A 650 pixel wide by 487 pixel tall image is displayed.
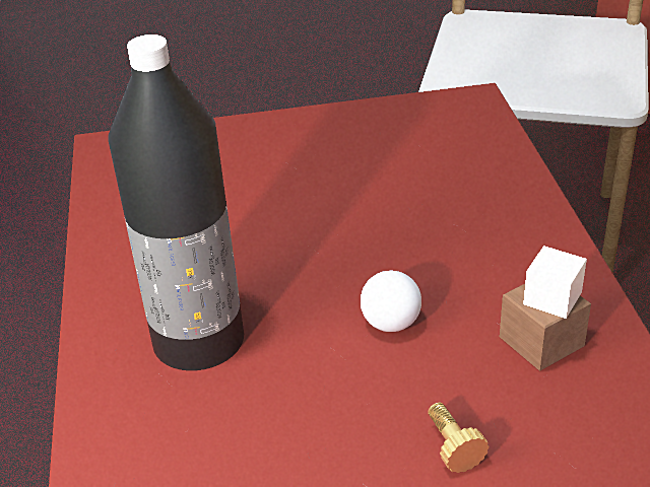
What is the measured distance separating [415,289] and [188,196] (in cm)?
24.3

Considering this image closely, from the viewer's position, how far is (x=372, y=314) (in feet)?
3.015

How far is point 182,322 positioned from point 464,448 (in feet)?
0.889

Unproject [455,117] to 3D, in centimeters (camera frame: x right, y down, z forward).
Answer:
(16.4, -15.9, 124.9)

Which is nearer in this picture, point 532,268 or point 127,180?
point 127,180

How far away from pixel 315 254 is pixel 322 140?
223 millimetres

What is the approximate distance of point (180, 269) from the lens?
0.844 metres

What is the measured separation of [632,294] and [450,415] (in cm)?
143.5

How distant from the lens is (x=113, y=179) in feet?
3.861

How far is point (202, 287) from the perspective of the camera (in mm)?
862

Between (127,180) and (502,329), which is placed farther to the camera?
(502,329)

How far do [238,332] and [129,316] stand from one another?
4.94 inches

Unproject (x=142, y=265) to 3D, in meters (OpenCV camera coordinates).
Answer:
(-0.157, 0.019, 0.856)

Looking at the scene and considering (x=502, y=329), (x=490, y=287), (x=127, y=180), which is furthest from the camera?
(x=490, y=287)

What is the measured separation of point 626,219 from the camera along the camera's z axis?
235.9 cm

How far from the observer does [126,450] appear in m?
0.847

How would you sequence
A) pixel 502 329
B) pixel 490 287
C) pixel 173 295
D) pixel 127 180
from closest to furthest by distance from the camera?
pixel 127 180 → pixel 173 295 → pixel 502 329 → pixel 490 287

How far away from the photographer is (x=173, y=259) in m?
0.837

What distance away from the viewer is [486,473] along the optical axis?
0.810 meters

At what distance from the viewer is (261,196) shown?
3.721 feet

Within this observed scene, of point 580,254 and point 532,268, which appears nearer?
point 532,268

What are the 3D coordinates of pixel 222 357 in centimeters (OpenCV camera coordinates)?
(-9.5, 10.6, 92.2)

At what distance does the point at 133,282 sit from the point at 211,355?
0.520 feet
